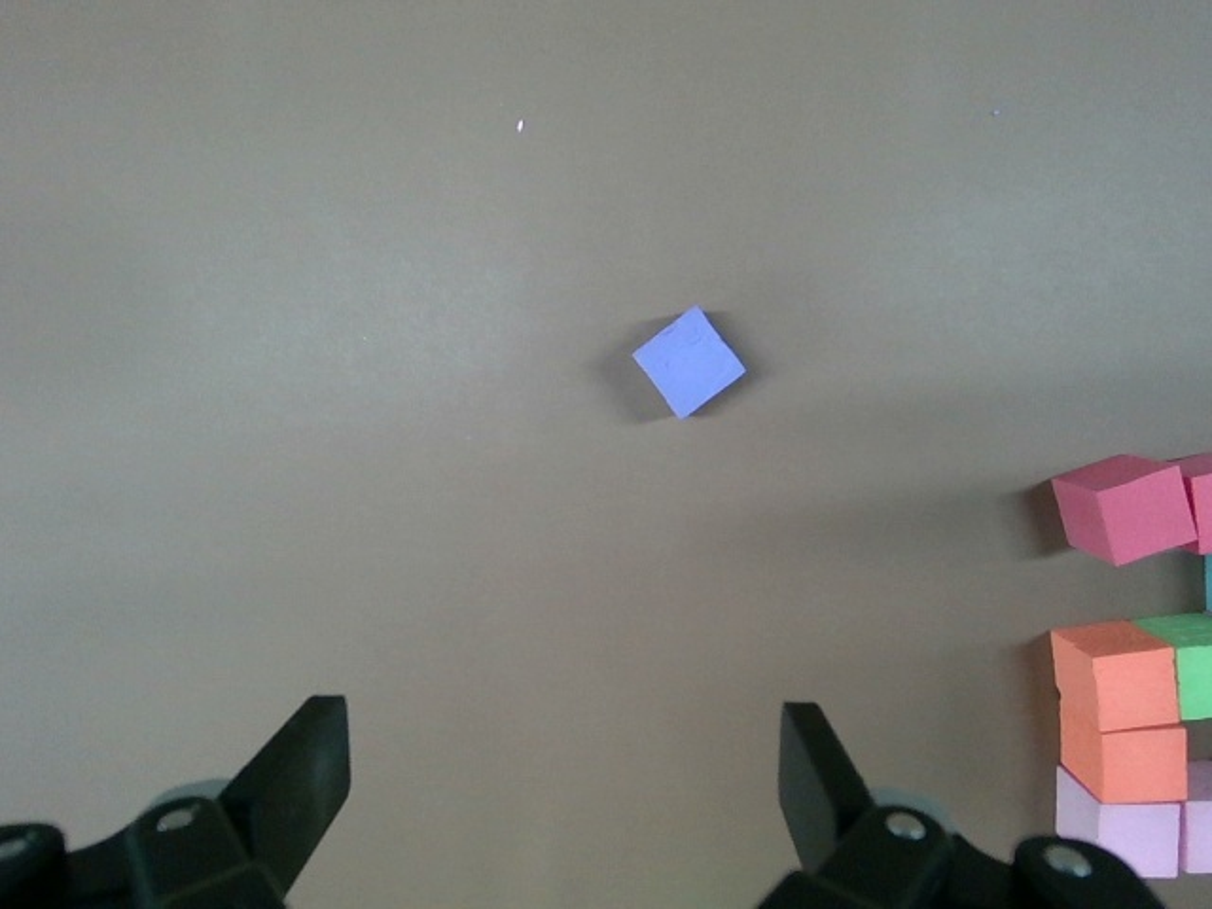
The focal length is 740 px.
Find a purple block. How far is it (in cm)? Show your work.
Location: (688, 360)
Edge pixels: (664, 330), (713, 395)
Size in pixels = √((713 - 664)² + (395 - 330)²) = 81 px
True size ≈ 5.9 cm
Depth = focal length · true size / size in pixels = 740 · 5.9 / 81 = 53.9 cm
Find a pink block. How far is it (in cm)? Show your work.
Location: (1125, 512)
Edge pixels: (1108, 458), (1141, 557)
Size in pixels = √((1141 - 1108)² + (557 - 458)²) = 104 px
True size ≈ 8.0 cm
Depth = focal length · true size / size in pixels = 740 · 8.0 / 104 = 56.9 cm
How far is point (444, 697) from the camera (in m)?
0.637
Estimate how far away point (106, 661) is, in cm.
64.6
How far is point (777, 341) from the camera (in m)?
0.582
